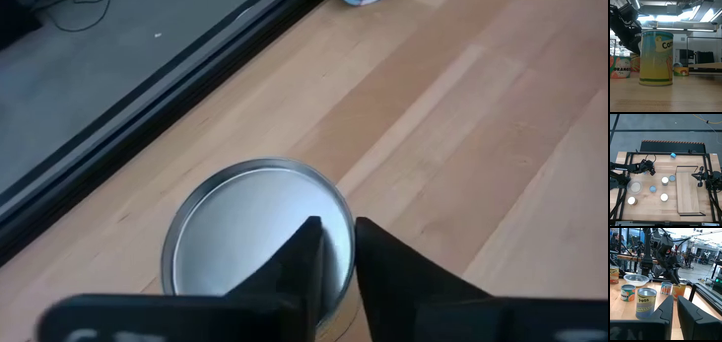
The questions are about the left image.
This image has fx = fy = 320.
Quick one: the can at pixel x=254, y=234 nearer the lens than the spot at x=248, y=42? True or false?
true
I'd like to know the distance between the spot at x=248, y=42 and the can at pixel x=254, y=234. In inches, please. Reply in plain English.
The straight-line distance between the spot at x=248, y=42 and the can at pixel x=254, y=234 is 8.9 in.
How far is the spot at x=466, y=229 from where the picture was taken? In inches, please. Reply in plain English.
Measured from the camera, the spot at x=466, y=229 is 7.3 in away.
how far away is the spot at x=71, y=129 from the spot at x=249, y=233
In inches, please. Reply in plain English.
Going straight from the spot at x=249, y=233 to the spot at x=71, y=129 covers 63.9 in.
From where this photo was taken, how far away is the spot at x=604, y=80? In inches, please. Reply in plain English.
In camera coordinates, the spot at x=604, y=80 has a depth of 8.6 in.
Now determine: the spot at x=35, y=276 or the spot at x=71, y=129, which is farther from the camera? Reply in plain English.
Between the spot at x=71, y=129 and the spot at x=35, y=276, the one that lies farther from the camera is the spot at x=71, y=129.
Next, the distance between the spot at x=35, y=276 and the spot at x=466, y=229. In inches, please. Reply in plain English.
The vector from the spot at x=35, y=276 to the spot at x=466, y=229 has a length of 11.1 in.
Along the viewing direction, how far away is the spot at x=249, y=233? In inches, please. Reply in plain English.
The spot at x=249, y=233 appears at a camera distance of 4.1 in.
